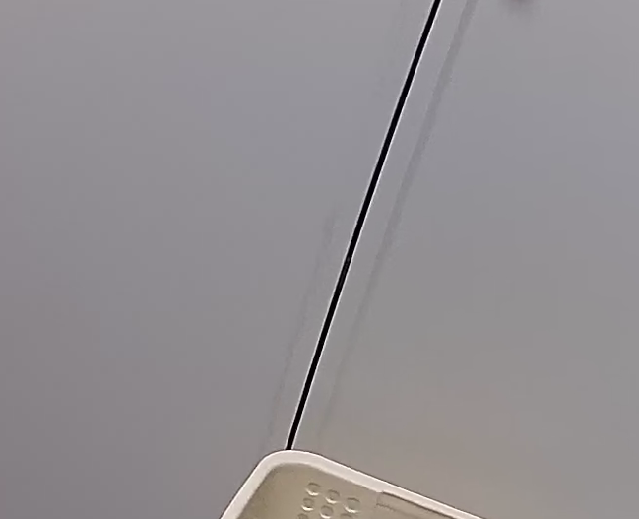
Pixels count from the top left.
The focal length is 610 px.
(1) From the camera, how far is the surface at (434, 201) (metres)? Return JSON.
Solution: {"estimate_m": 0.312}
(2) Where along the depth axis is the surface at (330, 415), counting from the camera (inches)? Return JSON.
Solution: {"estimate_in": 13.8}
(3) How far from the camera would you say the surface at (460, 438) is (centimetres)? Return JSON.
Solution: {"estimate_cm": 34.2}
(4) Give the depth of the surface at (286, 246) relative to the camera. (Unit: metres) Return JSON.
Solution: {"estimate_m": 0.329}
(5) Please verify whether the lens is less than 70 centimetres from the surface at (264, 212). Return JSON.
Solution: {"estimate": true}
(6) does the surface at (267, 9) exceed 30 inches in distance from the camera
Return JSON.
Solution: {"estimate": false}
